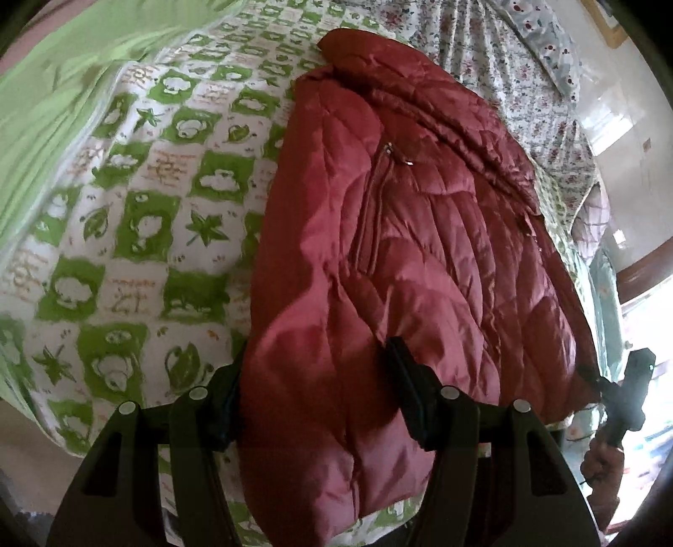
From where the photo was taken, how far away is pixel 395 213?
178 millimetres

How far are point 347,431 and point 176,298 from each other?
106 millimetres

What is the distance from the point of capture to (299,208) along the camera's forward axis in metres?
0.13

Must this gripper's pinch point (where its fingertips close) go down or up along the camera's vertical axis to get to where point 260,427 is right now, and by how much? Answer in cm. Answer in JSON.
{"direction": "down", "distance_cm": 2.1}

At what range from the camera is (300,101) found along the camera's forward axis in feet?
0.62

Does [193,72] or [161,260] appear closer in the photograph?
[161,260]

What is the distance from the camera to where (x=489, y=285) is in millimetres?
218

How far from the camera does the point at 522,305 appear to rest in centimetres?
23.0

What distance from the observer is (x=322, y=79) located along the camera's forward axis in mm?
213

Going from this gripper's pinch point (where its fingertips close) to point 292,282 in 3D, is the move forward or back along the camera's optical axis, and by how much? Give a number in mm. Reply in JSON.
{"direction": "back", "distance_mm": 20}

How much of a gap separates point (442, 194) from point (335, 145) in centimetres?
11.5

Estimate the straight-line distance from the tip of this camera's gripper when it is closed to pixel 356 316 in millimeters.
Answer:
25

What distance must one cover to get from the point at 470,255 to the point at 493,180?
18.7cm

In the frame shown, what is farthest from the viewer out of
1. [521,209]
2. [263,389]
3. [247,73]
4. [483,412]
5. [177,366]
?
[521,209]

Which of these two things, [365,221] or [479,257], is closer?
[365,221]

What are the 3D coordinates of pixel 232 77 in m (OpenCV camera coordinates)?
(-0.092, -0.199, 0.193)

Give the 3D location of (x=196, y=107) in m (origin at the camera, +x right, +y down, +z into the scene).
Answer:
(-0.106, -0.139, 0.164)

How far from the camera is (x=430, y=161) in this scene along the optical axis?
0.22m

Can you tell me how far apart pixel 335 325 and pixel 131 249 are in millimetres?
121

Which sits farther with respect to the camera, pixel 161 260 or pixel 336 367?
pixel 161 260

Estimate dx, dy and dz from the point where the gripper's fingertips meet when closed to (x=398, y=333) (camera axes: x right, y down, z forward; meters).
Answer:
(0.040, -0.003, 0.004)

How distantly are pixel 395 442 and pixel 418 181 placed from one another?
19.6 centimetres

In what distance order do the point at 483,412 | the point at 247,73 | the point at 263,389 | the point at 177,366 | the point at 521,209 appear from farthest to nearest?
1. the point at 521,209
2. the point at 247,73
3. the point at 177,366
4. the point at 263,389
5. the point at 483,412

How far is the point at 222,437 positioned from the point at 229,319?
7.8 cm

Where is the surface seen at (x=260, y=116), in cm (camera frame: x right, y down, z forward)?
(-5.5, -13.7, 18.9)

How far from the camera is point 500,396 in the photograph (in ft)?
0.57

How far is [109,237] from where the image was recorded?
0.372ft
